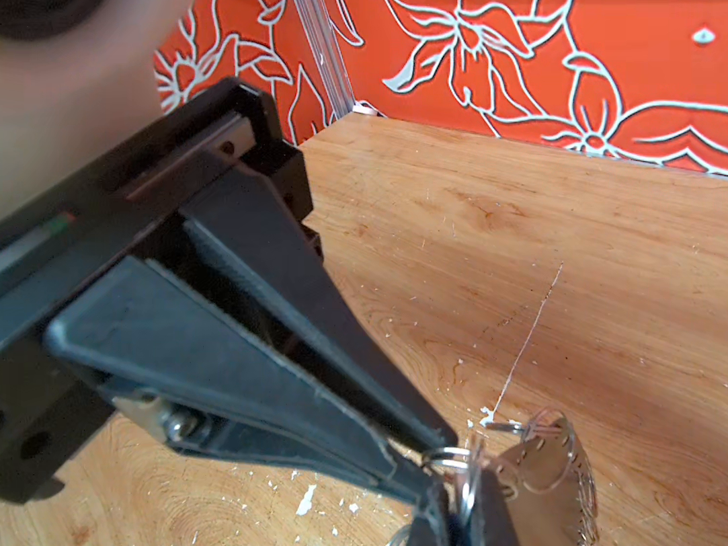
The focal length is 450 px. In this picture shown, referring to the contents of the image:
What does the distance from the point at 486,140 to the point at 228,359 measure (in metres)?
0.617

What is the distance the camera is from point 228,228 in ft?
0.368

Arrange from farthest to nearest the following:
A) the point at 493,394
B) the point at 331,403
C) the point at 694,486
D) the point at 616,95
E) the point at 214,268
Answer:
the point at 616,95, the point at 493,394, the point at 694,486, the point at 214,268, the point at 331,403

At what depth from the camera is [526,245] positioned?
46.0 cm

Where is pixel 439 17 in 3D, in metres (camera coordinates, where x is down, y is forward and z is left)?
(-0.353, 0.632, -0.112)

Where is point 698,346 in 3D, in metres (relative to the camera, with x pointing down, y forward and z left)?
(0.056, 0.313, -0.262)

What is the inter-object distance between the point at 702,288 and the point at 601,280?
0.086m

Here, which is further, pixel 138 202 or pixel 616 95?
pixel 616 95

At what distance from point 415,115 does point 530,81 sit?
256mm

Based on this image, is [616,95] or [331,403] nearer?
[331,403]

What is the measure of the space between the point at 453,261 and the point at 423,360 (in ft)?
0.394

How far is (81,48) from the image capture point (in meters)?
0.074

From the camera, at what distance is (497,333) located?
394 mm

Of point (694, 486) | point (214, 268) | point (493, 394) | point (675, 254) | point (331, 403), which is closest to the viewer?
point (331, 403)

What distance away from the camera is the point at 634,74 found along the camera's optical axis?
466mm

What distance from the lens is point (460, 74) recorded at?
2.169 feet

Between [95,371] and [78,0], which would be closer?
[78,0]

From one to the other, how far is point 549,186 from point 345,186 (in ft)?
0.972

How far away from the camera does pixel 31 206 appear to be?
11.7 cm

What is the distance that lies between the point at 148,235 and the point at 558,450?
0.121 meters

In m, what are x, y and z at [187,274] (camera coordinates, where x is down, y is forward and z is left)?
(0.000, 0.123, 0.041)

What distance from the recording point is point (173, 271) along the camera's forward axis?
0.391ft

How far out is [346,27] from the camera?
0.794m
